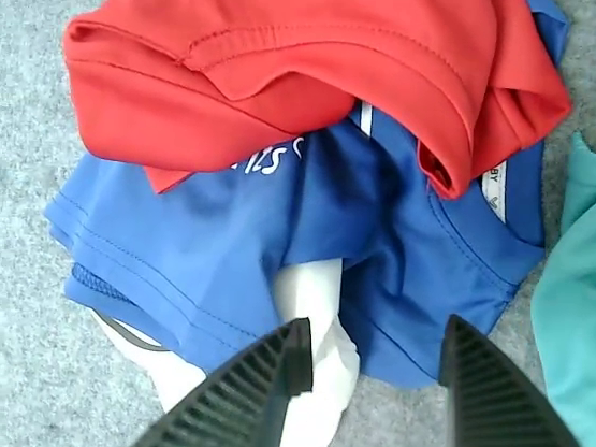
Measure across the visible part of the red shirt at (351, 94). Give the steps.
True size ≈ 19.9 cm
Edges: (71, 94), (567, 94)
Apparent size = 567 - 71 = 496 px
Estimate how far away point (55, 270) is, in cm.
30.4
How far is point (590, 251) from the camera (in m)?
0.193
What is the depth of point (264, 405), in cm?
9.6
